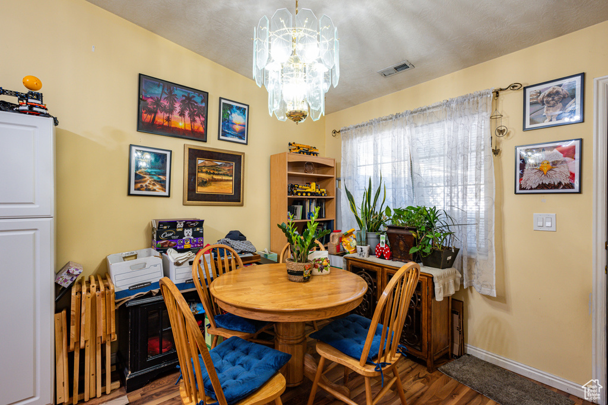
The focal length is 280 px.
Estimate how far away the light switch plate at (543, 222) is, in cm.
223.0
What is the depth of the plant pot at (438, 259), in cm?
247.5
